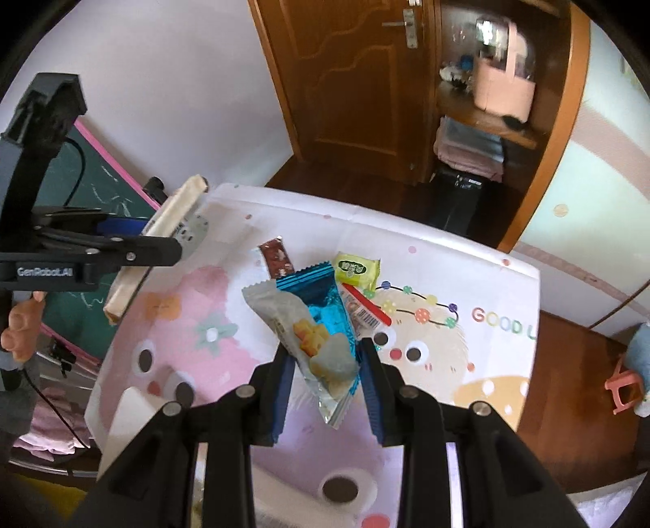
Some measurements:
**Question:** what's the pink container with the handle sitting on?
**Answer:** a wooden shelf

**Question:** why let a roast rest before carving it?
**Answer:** Resting lets the juices settle back into the meat so less runs out when you cut it.

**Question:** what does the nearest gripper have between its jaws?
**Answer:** a blue and white snack packet

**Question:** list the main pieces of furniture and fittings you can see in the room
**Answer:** table, wooden door, open shelves, small pink stool

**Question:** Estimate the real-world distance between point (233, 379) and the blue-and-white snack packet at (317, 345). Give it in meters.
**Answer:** 0.24 m

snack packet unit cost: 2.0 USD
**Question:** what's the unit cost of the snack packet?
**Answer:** 2.0 USD

